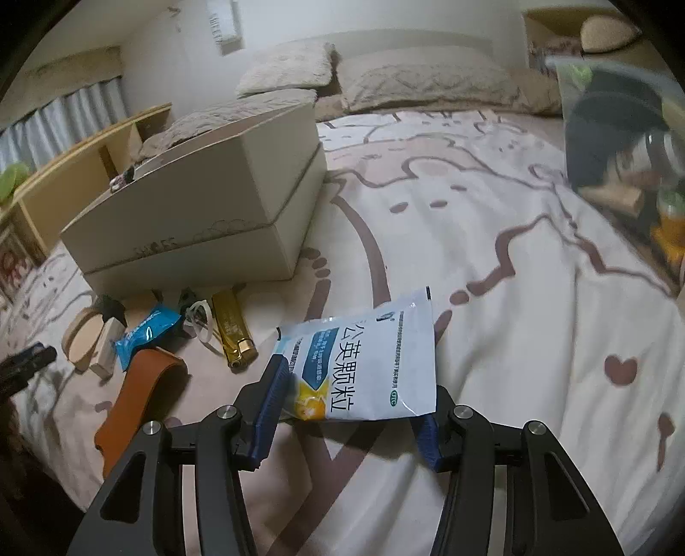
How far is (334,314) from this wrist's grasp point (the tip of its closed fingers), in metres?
0.045

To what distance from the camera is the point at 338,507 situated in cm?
8.4

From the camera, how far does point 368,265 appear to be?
0.194 m

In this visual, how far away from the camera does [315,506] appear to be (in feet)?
0.280

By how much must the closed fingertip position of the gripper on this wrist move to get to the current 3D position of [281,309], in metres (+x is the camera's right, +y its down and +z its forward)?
(-0.046, -0.026, 0.052)

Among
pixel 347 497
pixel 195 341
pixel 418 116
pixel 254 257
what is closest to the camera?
pixel 347 497

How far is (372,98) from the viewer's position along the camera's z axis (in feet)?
2.264

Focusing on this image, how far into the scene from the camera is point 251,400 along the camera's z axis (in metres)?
0.084

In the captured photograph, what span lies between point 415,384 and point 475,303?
0.084m

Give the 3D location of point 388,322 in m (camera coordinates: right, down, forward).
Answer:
(0.018, 0.012, 0.111)

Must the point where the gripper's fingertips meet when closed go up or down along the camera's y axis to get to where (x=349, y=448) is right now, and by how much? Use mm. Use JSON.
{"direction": "down", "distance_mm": 32}

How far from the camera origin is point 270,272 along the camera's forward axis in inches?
7.96

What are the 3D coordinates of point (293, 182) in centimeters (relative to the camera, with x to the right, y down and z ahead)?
(-4.7, -10.1, 22.1)

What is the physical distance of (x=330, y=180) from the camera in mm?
339

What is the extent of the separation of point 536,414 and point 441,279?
0.106m

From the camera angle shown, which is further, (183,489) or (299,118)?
(299,118)

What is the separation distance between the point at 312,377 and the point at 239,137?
14.0cm

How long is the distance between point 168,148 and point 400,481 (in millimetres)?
1181

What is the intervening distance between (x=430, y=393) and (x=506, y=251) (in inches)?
5.72

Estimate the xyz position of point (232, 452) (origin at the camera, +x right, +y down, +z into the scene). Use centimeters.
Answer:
(-3.3, 4.7, 6.3)

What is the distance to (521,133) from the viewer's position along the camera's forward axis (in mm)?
421

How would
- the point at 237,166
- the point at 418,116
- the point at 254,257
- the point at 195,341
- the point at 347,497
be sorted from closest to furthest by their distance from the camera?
the point at 347,497 < the point at 237,166 < the point at 195,341 < the point at 254,257 < the point at 418,116

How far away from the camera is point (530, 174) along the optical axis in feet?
0.917

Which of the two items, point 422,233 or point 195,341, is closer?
point 195,341

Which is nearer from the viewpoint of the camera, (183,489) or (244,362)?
(183,489)

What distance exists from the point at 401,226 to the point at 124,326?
0.283 metres

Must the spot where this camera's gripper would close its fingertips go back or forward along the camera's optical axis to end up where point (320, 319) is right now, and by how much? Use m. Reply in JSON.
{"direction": "forward", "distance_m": 0.022}
